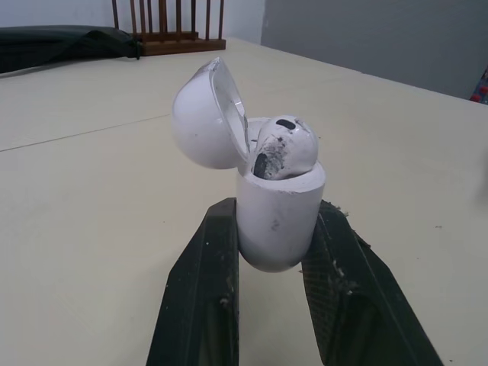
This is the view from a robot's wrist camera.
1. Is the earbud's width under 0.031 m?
yes
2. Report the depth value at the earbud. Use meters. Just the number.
0.066
